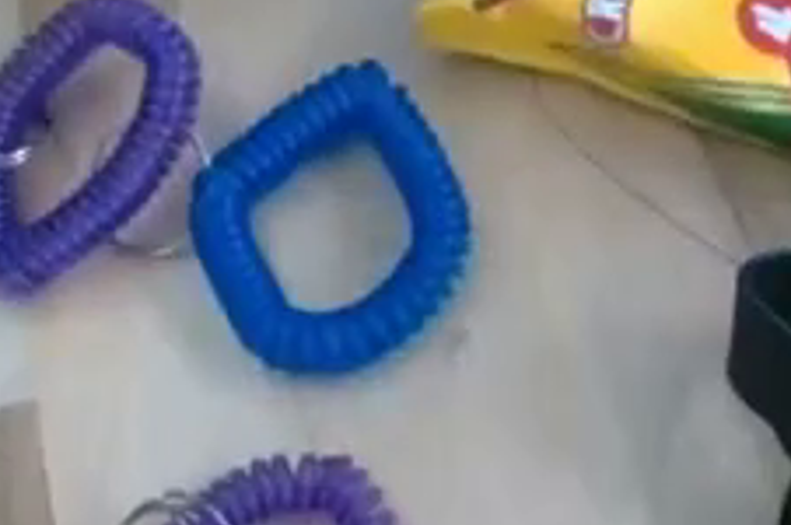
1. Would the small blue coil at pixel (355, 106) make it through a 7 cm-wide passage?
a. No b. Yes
b
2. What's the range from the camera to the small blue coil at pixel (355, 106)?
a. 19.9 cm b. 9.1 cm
a
